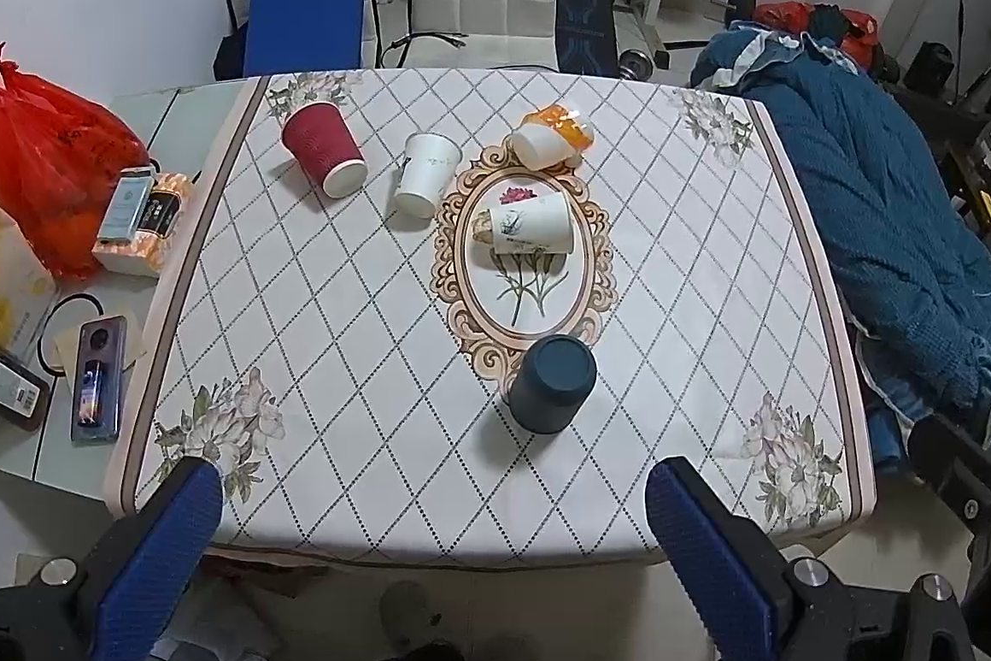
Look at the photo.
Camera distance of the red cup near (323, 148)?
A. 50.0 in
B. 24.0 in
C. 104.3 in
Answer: B.
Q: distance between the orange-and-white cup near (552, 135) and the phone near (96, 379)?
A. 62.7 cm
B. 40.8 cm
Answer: A.
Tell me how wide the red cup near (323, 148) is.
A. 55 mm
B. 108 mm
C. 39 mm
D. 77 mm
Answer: D.
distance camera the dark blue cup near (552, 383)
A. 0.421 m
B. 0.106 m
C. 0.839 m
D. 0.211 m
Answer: A.
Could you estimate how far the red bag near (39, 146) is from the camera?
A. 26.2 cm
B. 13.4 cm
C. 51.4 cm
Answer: C.
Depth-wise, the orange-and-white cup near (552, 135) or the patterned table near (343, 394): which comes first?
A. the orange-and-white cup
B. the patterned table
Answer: B.
